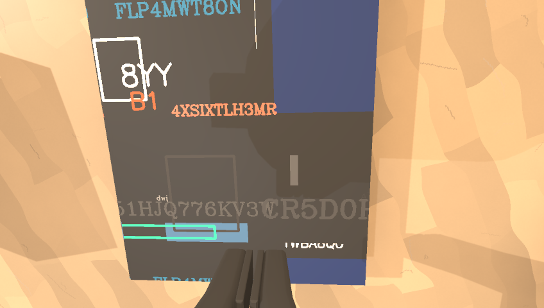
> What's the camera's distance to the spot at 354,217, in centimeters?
16.2 cm
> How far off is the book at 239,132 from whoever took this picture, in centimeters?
15.6 cm
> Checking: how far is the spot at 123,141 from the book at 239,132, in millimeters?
56 mm
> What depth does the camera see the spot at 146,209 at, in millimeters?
170 mm
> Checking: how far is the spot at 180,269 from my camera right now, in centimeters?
17.8 cm
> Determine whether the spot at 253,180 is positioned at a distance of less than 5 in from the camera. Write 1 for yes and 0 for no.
0
